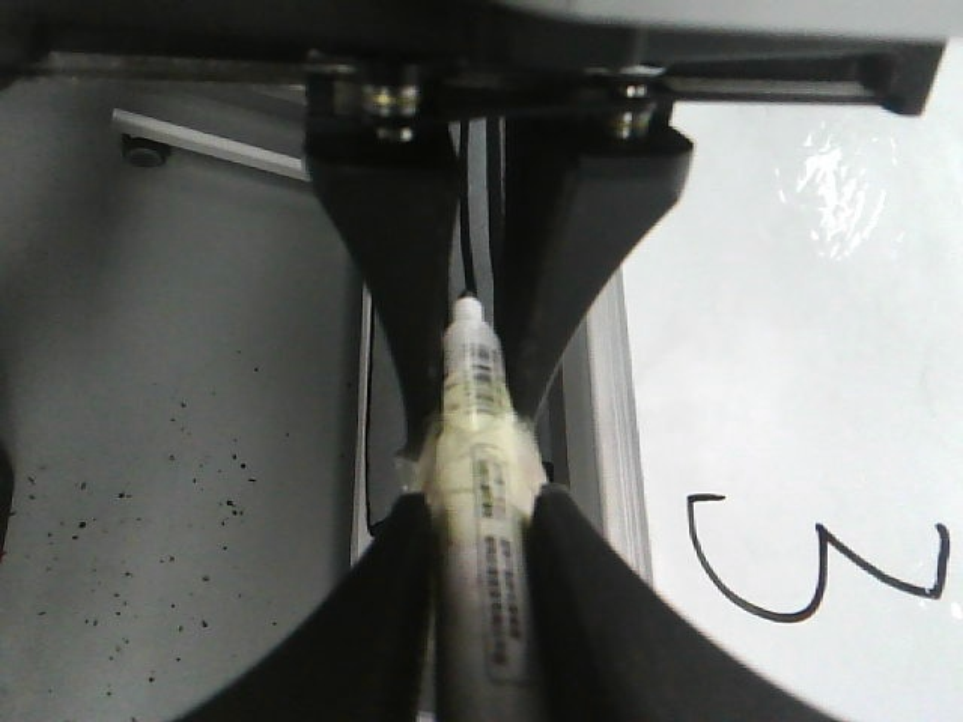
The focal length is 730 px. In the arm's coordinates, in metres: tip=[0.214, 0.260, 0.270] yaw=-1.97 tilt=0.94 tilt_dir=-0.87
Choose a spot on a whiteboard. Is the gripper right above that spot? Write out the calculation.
Whiteboard: pixel (793, 297)
Going straight down, the gripper lands at: (492, 545)
Gap right in the image: about 0.194 m
Gap up in the image: about 0.127 m
Image right, in the arm's axes = (cos(yaw), sin(yaw)) = (cos(-1.97), sin(-1.97)) = (-0.389, -0.921)
Image up, in the arm's axes = (-sin(yaw), cos(yaw)) = (0.921, -0.389)
Move = gap right * image right + gap up * image up = 0.194 * (-0.389, -0.921) + 0.127 * (0.921, -0.389) = (0.042, -0.228) m
Target = tip + move = (0.214, 0.260) + (0.042, -0.228) = (0.256, 0.032) m
Length of the move = sqrt(0.042^2 + (-0.228)^2) = 0.232 m
Lined up (within 0.02 m)? 0.232 >= 0.02, so no
